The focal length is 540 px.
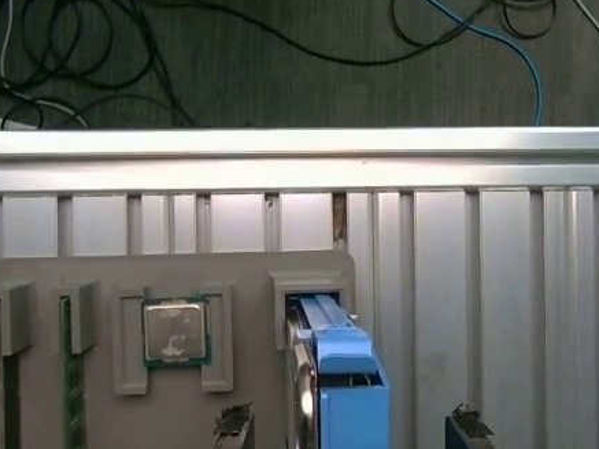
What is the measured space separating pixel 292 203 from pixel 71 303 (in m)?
0.131

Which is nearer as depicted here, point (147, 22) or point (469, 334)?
point (469, 334)

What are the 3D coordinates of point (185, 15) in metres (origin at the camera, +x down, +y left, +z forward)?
(-0.436, 0.237, 1.124)

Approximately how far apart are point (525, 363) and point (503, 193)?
0.103m

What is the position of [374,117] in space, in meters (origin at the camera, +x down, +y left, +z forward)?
(-0.227, -0.159, 1.144)

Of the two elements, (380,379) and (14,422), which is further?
(14,422)

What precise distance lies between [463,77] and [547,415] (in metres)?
0.958

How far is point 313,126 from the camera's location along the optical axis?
113.6cm

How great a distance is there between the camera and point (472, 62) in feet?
3.799

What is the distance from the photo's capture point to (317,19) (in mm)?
1138

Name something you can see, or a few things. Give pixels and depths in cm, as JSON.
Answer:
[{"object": "disk", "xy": [341, 394], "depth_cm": 15.9}, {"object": "ribbed aluminium table", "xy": [572, 296], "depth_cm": 32.6}, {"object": "square processor chip", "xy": [173, 331], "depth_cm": 29.3}, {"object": "green memory stick", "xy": [71, 394], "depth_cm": 28.5}, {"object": "grey holder", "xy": [243, 275], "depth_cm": 30.8}]

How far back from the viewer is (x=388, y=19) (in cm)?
114.7

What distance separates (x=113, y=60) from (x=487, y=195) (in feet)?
3.257

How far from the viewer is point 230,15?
112.9 centimetres

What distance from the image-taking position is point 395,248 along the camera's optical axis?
320 mm

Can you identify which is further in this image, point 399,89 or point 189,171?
point 399,89

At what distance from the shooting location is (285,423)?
308 mm

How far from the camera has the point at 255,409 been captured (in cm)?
30.8
